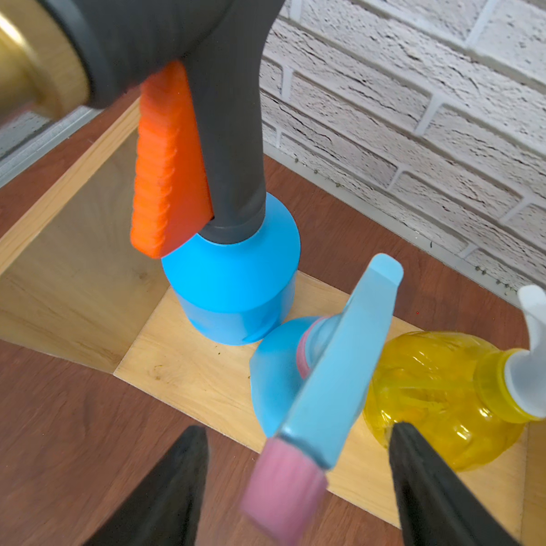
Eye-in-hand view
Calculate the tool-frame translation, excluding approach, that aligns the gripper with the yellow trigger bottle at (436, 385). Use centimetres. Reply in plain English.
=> It's 7.6 centimetres to the right and 4.5 centimetres down.
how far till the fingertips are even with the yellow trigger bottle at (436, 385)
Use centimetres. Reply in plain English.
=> Still 6.6 centimetres.
